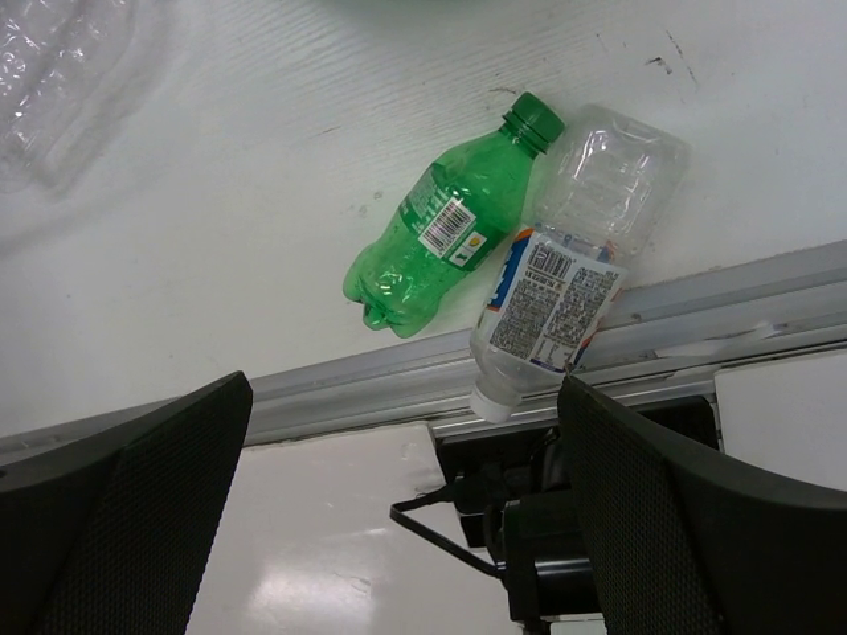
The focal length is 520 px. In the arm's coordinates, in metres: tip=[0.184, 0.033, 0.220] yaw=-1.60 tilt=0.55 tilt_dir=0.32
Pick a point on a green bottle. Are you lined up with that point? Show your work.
Green bottle: pixel (432, 245)
Where the gripper would land: (471, 256)
Offset right in the image ~ -0.021 m
Offset up in the image ~ 0.006 m
Image right, in the arm's axes = (cos(yaw), sin(yaw)) = (cos(-1.60), sin(-1.60)) = (-0.029, -1.000)
Image up, in the arm's axes = (-sin(yaw), cos(yaw)) = (1.000, -0.029)
Move = offset right * image right + offset up * image up = -0.021 * (-0.029, -1.000) + 0.006 * (1.000, -0.029) = (0.007, 0.021) m
New position = tip + move = (0.184, 0.033) + (0.007, 0.021) = (0.191, 0.054) m
Distance to move = sqrt(0.007**2 + 0.021**2) = 0.022 m
Lined up (within 0.02 m)? 0.022 >= 0.02, so no
